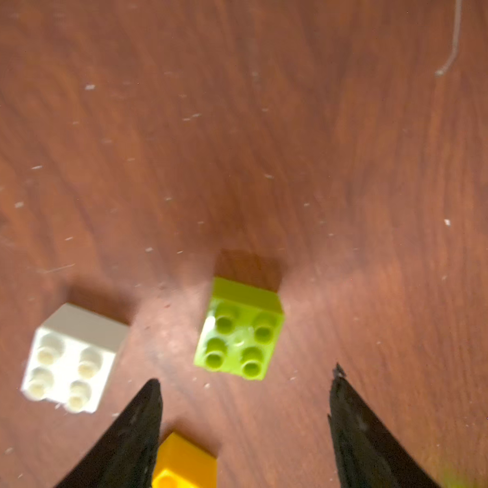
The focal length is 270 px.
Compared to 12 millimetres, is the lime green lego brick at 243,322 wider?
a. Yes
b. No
a
